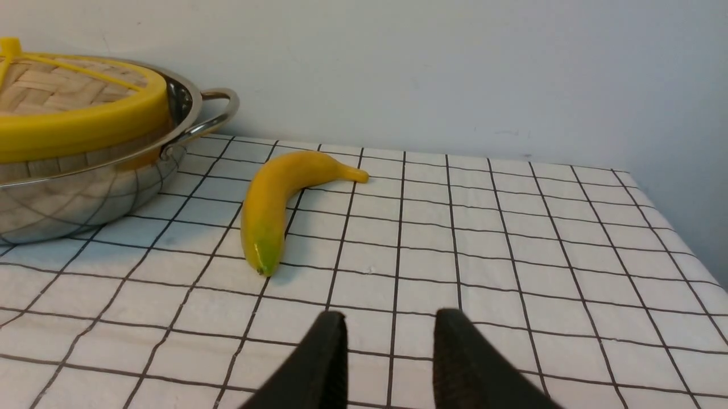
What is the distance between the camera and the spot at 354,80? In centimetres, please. around 56.1 centimetres
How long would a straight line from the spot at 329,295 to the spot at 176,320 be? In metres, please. around 0.105 metres
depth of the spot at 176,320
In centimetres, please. around 34.7 centimetres
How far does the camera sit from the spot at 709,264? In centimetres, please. around 68.0 centimetres
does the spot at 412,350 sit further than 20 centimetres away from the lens yes
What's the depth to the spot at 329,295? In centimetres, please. around 38.0 centimetres
